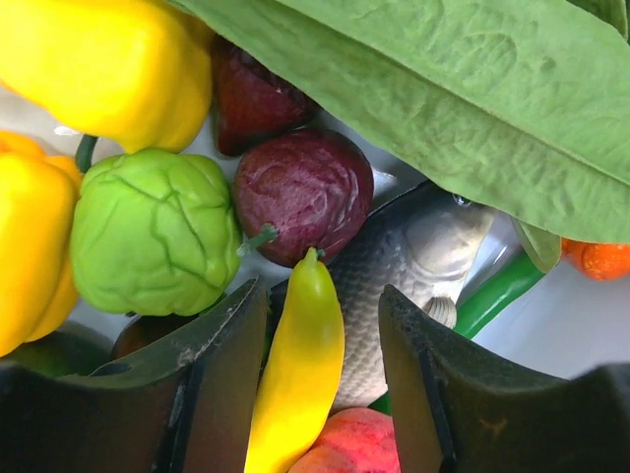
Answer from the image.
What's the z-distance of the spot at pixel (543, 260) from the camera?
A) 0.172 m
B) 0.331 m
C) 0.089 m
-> A) 0.172 m
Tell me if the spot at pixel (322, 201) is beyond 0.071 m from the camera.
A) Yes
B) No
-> A) Yes
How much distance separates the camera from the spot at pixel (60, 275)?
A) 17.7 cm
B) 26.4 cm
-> A) 17.7 cm
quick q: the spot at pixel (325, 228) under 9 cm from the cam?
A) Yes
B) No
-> B) No
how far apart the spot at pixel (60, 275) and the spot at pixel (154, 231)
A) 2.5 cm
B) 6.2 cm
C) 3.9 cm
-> B) 6.2 cm
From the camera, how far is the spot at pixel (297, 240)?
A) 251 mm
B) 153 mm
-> B) 153 mm
